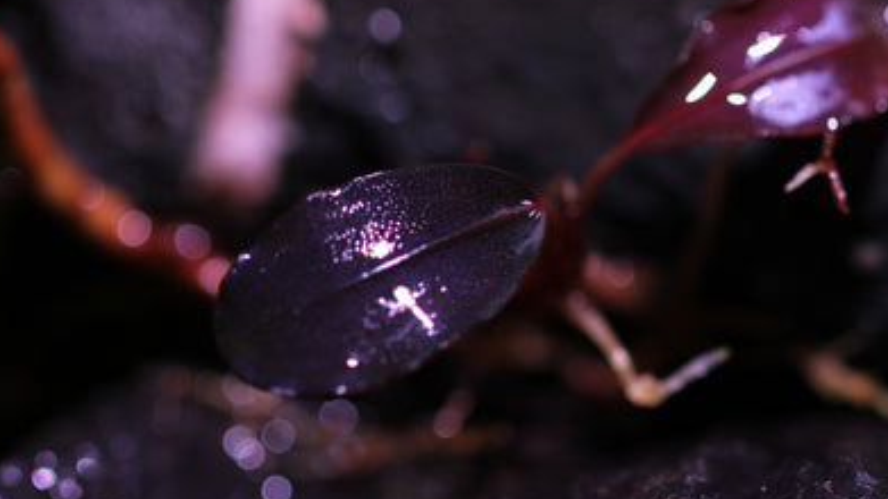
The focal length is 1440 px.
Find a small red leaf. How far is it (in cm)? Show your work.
Position in the image: (780, 64)
Endpoints: (625, 141), (884, 23)
Apparent size = sqrt((884 - 625)^2 + (141 - 23)^2) = 285 px
Actual size ≈ 1.5 cm
Depth = focal length * actual size / apparent size = 1440 * 1.5 / 285 = 7.6 cm
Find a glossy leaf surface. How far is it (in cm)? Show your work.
Position in the image: (375, 277)
Endpoints: (221, 348), (537, 203)
Apparent size = sqrt((537 - 221)^2 + (348 - 203)^2) = 348 px
Actual size ≈ 1.7 cm
Depth = focal length * actual size / apparent size = 1440 * 1.7 / 348 = 7.0 cm
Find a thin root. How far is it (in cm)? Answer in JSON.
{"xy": [884, 398], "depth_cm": 9.0}
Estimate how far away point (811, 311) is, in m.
0.091
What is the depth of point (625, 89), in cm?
8.9
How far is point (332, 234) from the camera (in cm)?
7.0
